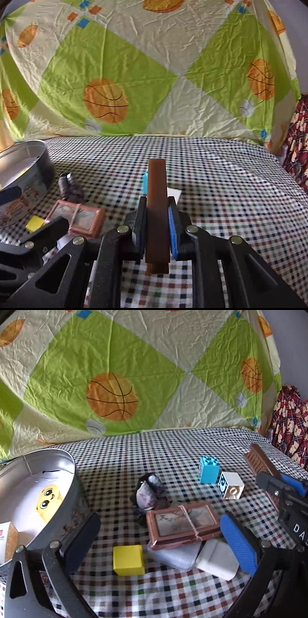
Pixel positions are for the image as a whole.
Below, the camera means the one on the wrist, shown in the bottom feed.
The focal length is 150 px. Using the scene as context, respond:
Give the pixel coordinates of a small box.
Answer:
(0, 542)

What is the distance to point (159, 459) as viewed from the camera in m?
0.334

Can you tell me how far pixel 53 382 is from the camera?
0.299 m

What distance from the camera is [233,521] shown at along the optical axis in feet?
0.287

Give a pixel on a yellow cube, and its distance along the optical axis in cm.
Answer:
(128,560), 11.2 cm

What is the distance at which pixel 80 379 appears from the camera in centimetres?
32.7

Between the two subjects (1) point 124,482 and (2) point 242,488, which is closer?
(2) point 242,488

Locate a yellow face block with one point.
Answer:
(47, 500)

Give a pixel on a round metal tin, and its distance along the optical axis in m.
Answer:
(69,476), 0.253 m

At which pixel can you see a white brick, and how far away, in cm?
(231, 485), 20.3 cm

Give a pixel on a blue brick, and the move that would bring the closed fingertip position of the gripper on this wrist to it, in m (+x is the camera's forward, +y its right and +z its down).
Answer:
(209, 468), offset (0.113, 0.091, -0.034)

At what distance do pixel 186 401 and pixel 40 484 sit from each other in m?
0.483

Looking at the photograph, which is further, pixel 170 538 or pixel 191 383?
pixel 191 383

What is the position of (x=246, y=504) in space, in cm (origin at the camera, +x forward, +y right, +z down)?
(20.2, 15.5, 6.7)

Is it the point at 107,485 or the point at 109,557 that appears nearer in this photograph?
the point at 109,557

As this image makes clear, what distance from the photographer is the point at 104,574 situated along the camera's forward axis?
0.117 metres

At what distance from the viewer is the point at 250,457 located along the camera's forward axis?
14.9cm

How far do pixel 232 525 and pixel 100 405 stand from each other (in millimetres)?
436

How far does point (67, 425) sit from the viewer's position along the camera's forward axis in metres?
0.405

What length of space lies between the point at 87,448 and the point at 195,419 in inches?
15.00

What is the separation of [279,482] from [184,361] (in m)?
0.438

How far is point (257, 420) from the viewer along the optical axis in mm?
507

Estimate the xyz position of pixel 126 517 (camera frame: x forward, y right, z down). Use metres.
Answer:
(0.191, -0.039, 0.075)
